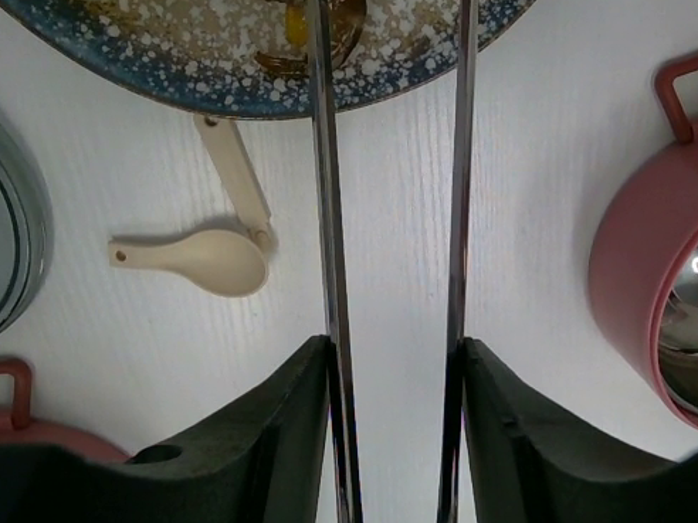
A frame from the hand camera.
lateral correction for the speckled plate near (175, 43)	left
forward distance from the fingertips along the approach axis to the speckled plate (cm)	13.2
